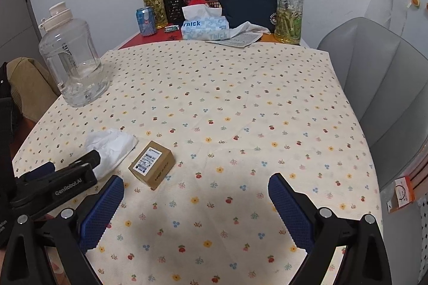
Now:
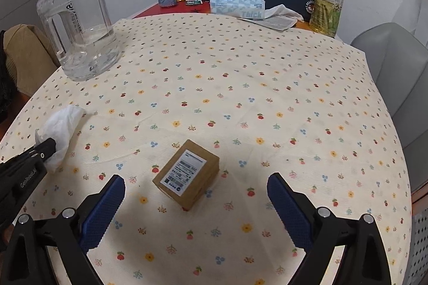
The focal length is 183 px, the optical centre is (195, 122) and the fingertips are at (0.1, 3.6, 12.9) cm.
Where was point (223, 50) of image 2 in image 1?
[189, 73]
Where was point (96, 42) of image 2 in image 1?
[89, 75]
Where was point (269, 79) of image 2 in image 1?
[223, 92]
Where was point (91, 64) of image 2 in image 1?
[87, 93]
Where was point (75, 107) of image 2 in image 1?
[77, 126]
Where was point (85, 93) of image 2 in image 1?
[83, 116]
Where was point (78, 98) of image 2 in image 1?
[78, 120]
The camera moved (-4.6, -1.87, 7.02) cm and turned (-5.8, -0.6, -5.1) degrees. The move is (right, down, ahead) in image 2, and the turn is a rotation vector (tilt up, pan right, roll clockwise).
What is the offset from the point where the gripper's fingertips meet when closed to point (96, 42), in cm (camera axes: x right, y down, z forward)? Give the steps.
In image 1: (89, 75)
Lens distortion: too large to triangulate
Depth by eye ≈ 24.7 cm
Right of the camera ≈ -16.2 cm
Down from the camera ≈ -13.2 cm
From the fingertips = (right, down, depth) - fingertips = (-16.2, -13.2, 24.7) - (0.1, 3.6, 12.9) = (-16.3, -16.8, 11.8) cm
Between the fingers? no
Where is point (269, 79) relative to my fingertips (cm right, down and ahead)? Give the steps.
In image 1: (223, 92)
Lens distortion: too large to triangulate
Depth by eye ≈ 23.8 cm
Right of the camera ≈ 10.5 cm
Down from the camera ≈ -6.1 cm
From the fingertips = (right, down, depth) - fingertips = (10.5, -6.1, 23.8) - (0.1, 3.6, 12.9) = (10.4, -9.7, 10.9) cm
Between the fingers? no
